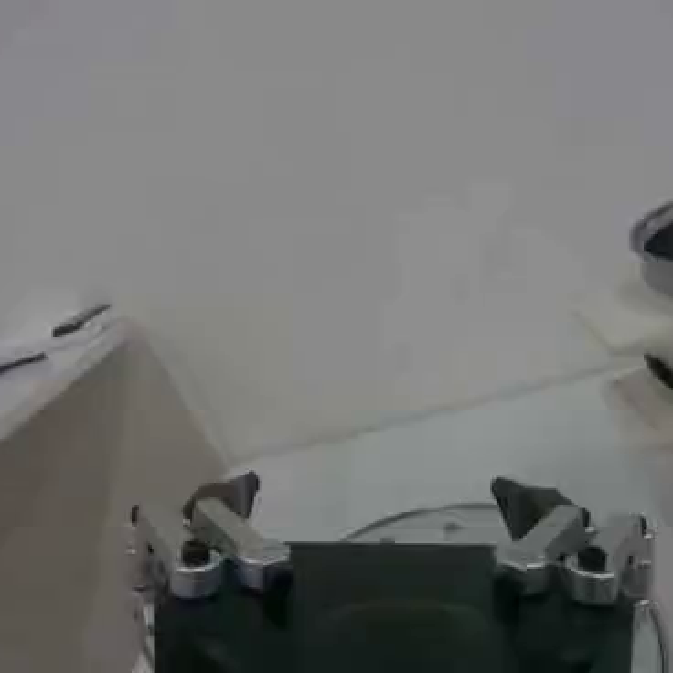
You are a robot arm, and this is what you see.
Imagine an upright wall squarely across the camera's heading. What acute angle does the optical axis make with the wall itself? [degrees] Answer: 73°.
